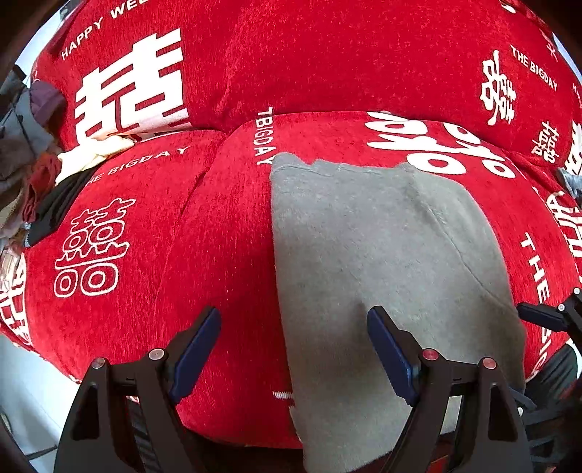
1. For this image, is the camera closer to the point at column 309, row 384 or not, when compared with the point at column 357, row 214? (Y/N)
Y
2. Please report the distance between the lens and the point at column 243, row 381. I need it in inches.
6.4
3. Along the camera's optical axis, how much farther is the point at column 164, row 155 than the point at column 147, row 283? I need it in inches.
5.3
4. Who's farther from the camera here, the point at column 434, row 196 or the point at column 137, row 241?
point at column 137, row 241
